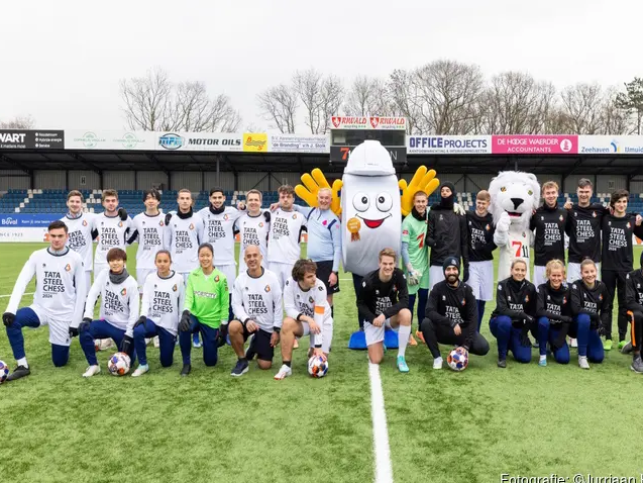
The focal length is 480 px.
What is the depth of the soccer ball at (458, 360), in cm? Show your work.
Opposite edges: (457, 347), (457, 371)
Real size ≈ 25.9 cm
Size in the image = 371 − 347 = 24 px
Depth = focal length × real size ÷ size in the image = 480 × 25.9 ÷ 24 = 518.0 cm
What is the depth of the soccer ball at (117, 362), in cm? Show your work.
Opposite edges: (118, 352), (118, 376)
Real size ≈ 25.0 cm
Size in the image = 376 − 352 = 24 px
Depth = focal length × real size ÷ size in the image = 480 × 25.0 ÷ 24 = 500.0 cm
